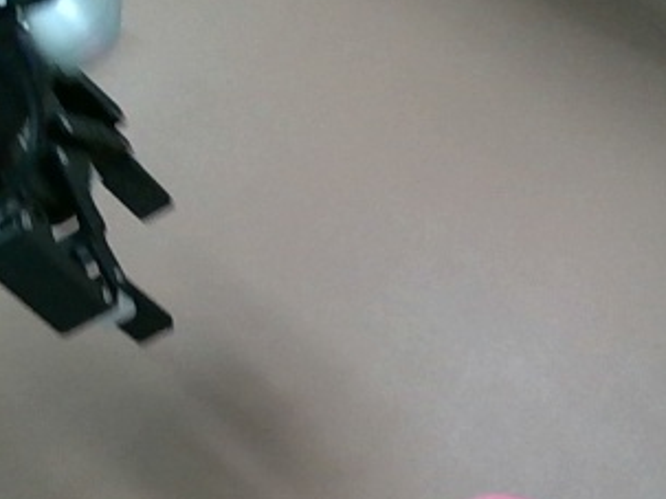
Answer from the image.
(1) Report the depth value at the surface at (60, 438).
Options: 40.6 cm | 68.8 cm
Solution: 68.8 cm
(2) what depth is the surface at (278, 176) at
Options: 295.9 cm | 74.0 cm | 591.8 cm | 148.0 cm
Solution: 74.0 cm
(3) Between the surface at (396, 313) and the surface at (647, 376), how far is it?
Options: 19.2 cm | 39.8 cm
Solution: 19.2 cm
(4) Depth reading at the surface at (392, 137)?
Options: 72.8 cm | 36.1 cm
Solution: 72.8 cm
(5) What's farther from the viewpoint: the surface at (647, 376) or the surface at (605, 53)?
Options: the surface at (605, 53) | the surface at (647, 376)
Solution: the surface at (605, 53)
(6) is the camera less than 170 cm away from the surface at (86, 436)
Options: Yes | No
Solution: Yes
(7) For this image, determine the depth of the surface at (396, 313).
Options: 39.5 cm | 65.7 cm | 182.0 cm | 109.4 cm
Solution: 65.7 cm
